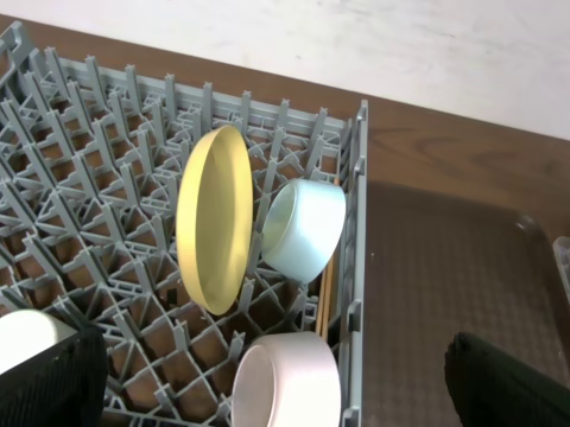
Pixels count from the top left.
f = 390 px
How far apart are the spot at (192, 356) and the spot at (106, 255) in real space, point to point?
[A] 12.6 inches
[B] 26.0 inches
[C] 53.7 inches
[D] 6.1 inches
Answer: [D]
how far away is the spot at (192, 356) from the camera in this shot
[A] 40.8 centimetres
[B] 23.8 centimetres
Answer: [A]
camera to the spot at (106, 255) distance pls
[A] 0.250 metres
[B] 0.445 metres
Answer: [B]
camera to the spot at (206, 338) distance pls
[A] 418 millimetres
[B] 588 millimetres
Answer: [A]
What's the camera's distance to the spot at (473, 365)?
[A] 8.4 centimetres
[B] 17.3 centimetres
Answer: [A]
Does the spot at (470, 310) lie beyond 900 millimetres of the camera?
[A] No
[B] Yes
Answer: [A]
